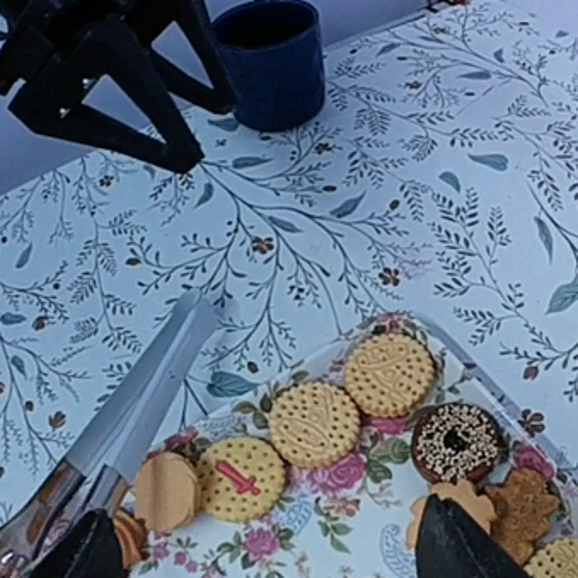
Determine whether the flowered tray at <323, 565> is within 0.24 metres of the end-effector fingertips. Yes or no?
Yes.
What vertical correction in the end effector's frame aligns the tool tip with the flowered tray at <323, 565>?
Down 0.159 metres.
